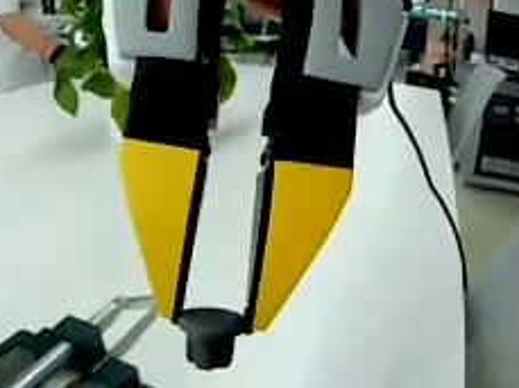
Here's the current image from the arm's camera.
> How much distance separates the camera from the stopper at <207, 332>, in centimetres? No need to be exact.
12 centimetres
